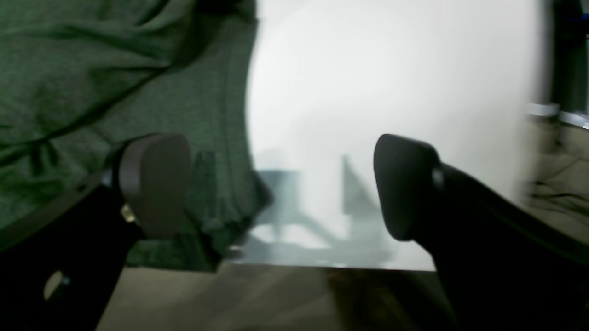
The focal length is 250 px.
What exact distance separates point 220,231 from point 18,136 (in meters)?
0.135

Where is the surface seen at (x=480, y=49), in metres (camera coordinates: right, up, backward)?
(0.155, 0.097, -0.208)

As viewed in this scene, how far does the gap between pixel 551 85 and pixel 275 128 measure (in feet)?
0.845

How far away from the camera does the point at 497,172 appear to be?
236mm

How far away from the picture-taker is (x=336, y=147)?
0.653ft

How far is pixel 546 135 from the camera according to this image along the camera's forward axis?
23.9 cm

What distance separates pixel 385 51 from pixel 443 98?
0.214 ft

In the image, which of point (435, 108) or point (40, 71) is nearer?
point (40, 71)

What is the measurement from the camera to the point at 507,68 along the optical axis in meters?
0.217

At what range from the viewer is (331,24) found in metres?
0.180

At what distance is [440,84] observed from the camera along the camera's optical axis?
206 millimetres

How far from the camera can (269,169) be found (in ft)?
0.634

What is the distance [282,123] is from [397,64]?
10.1 centimetres

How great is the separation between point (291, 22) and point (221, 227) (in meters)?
0.154

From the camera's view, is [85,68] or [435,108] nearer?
[85,68]

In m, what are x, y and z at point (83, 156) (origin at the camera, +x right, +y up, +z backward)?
(-0.141, 0.007, -0.166)

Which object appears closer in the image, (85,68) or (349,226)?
(85,68)

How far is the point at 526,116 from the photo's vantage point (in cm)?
23.0

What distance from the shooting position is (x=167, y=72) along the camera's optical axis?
0.557 feet

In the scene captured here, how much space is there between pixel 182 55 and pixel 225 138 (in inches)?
2.40

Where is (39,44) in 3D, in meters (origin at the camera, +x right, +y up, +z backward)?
(-0.152, 0.073, -0.147)
